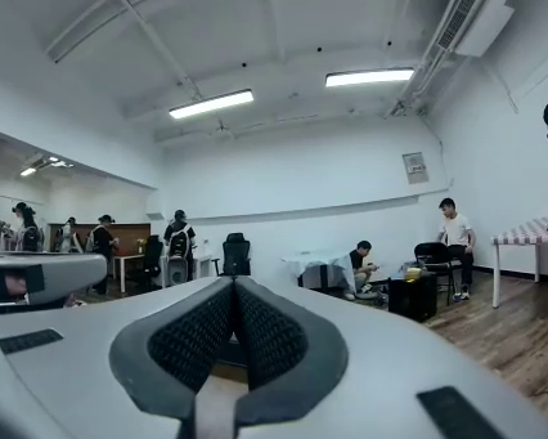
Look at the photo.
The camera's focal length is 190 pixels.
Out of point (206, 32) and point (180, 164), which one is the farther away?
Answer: point (180, 164)
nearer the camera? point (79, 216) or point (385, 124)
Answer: point (385, 124)
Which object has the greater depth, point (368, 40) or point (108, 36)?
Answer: point (368, 40)
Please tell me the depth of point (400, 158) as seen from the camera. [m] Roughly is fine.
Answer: about 3.5 m
